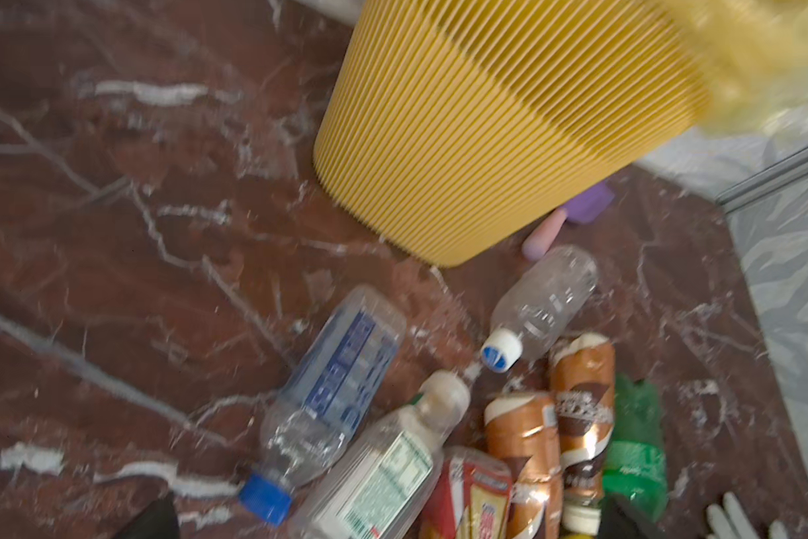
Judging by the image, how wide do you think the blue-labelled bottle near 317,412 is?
Maybe 5.5 cm.

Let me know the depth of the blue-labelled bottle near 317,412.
29.7 cm.

